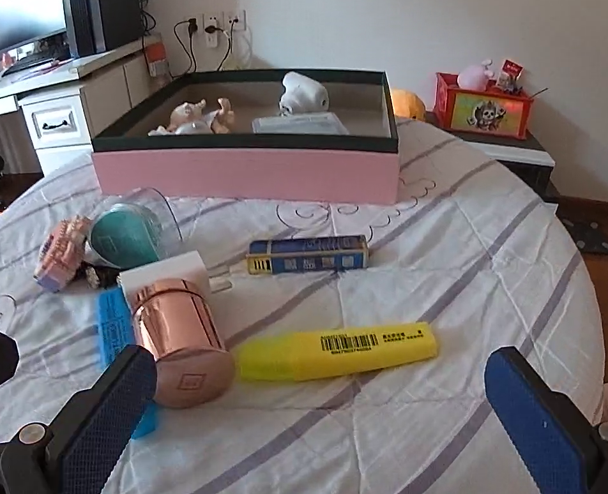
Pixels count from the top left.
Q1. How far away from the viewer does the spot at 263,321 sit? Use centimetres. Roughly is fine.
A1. I'd estimate 23 cm.

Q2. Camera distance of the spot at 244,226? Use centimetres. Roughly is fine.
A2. Depth: 30 cm.

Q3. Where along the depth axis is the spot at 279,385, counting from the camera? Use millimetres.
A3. 189 mm, roughly.

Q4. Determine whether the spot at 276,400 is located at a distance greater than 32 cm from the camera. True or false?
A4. False

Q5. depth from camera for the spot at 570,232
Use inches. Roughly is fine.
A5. Approximately 55 in.

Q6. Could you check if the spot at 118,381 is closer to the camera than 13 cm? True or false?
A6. True

